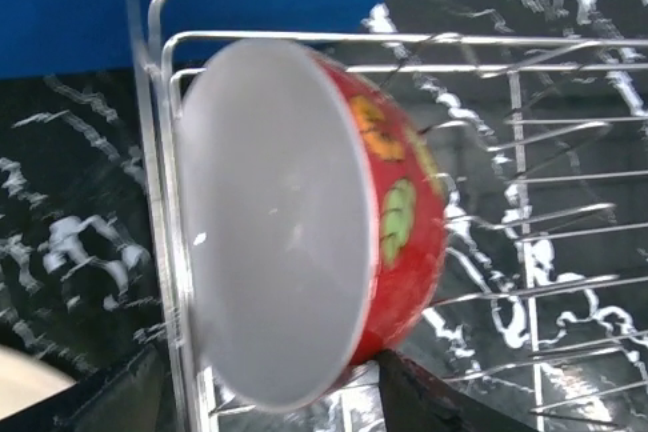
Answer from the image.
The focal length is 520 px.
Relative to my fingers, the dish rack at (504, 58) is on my right.
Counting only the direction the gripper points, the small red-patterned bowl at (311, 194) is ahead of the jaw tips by 2.3 cm.
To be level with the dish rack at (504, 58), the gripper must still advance 20.8 cm.
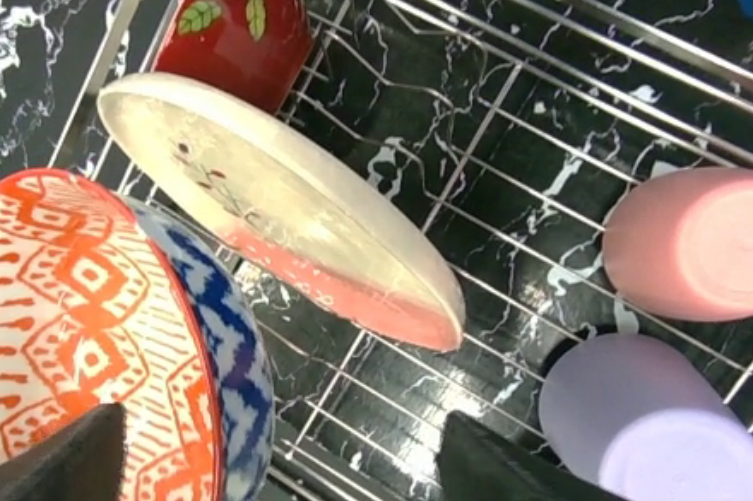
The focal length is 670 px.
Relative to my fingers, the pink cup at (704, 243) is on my right.
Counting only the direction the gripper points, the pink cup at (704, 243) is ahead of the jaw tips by 11.5 cm.
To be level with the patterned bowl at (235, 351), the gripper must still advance 0.7 cm.
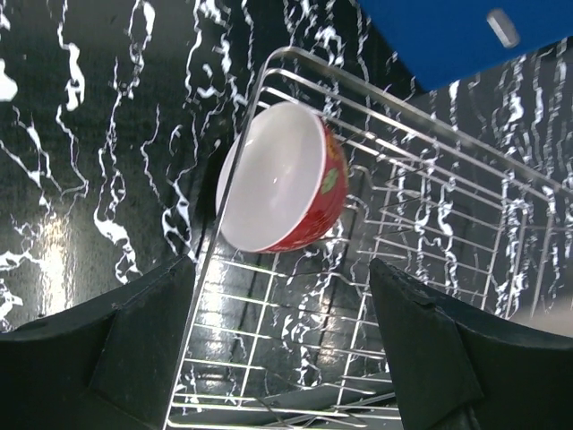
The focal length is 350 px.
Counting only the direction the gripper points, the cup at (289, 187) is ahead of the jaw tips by 9.3 cm.
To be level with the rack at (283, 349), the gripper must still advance 5.0 cm.
